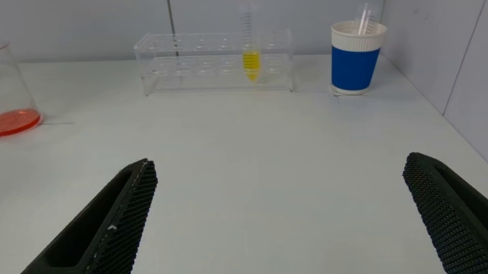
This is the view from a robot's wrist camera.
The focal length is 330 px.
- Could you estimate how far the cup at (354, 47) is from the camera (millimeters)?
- The camera is separated from the cup at (354, 47) by 451 millimeters.
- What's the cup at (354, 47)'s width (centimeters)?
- Side to side, the width of the cup at (354, 47) is about 6.3 centimeters.
